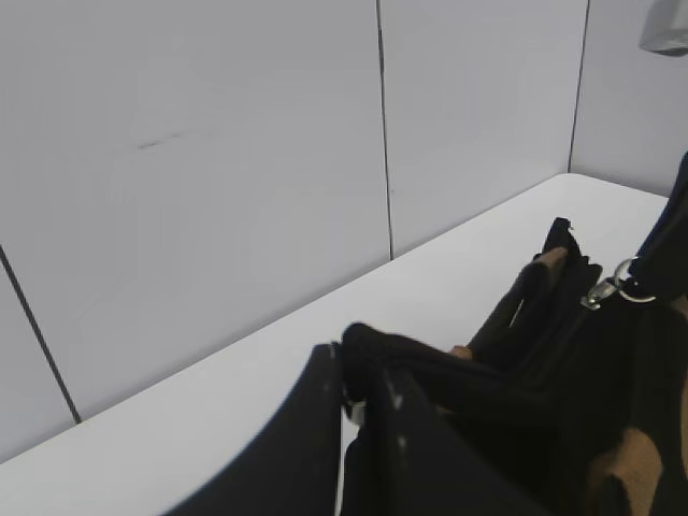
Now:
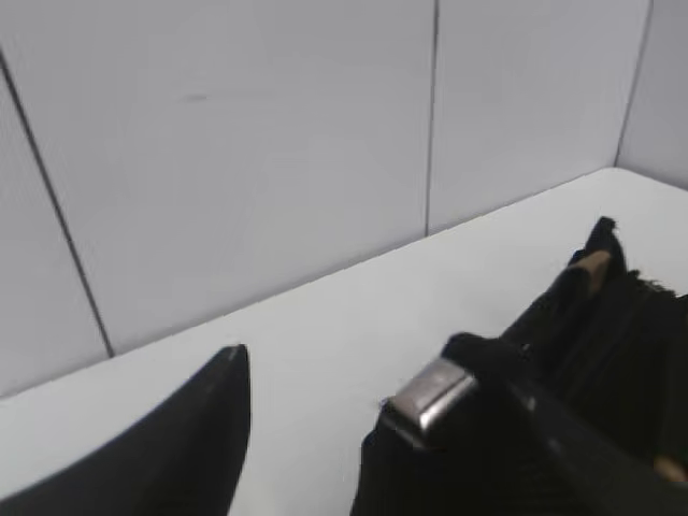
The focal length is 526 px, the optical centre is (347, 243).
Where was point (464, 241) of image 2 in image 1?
[430, 260]
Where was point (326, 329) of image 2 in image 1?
[299, 365]
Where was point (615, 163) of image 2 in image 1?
[568, 169]
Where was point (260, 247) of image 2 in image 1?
[225, 290]
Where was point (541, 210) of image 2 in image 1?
[501, 221]
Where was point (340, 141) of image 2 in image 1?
[293, 176]
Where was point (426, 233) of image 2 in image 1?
[391, 257]
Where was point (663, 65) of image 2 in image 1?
[599, 70]
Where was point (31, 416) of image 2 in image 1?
[0, 493]
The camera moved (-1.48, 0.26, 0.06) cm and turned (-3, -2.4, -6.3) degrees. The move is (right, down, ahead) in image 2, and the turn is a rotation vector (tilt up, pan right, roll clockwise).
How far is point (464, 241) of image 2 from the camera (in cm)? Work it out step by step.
Same point in image 1: (430, 260)
Lens distortion: small
Corrected for the turn = (430, 260) rotated by (3, 2.4, 6.3) degrees = (452, 243)
Parallax in x = 452 - 464 = -12 px
Pixels from centre = 452 - 347 = 105 px
Depth = (focal length * move right - pixels from centre * move ahead) / parallax = (526 * (-1.48) - 105 * 0.06) / (-12) = (-778.48 - 6.3) / (-12) = -784.78 / (-12) = 65.4 cm
